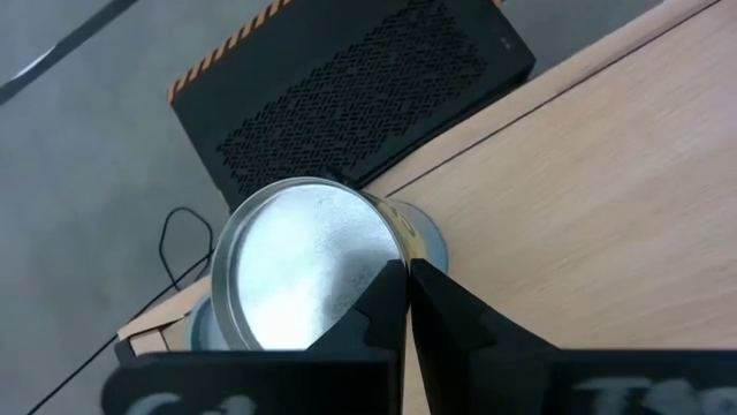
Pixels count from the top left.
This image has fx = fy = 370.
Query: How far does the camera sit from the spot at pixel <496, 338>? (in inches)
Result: 2.4
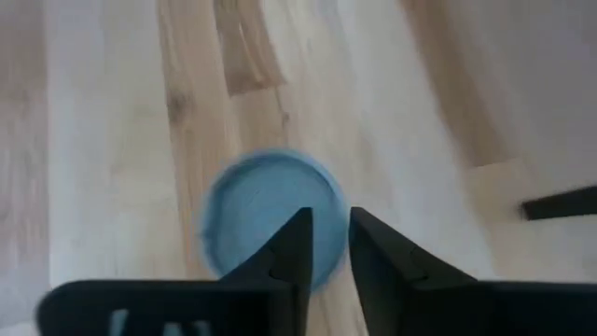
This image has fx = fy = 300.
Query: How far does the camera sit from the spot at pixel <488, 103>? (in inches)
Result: 7.2
